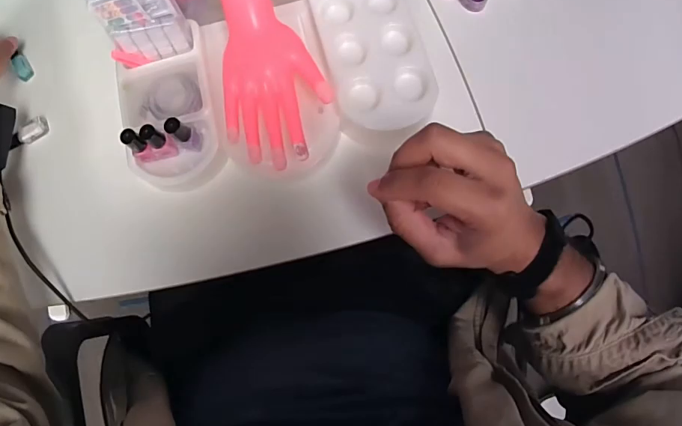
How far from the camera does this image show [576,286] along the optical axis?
32.7cm

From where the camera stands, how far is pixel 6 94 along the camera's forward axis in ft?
1.360

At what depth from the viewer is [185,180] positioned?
0.410 m

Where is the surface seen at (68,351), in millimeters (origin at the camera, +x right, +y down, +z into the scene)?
(-268, 156, 404)

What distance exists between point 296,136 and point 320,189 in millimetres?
67

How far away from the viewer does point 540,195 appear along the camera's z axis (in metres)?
1.119

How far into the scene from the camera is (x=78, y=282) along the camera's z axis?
0.403 meters

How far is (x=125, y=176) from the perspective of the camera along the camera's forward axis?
0.416m

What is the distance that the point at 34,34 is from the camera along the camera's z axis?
439 millimetres

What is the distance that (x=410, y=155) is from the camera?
288 mm

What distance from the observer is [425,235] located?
12.17 inches

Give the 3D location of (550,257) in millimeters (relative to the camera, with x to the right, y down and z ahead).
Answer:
(162, 38, 323)

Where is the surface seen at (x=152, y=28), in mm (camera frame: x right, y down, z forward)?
(-161, -163, 356)
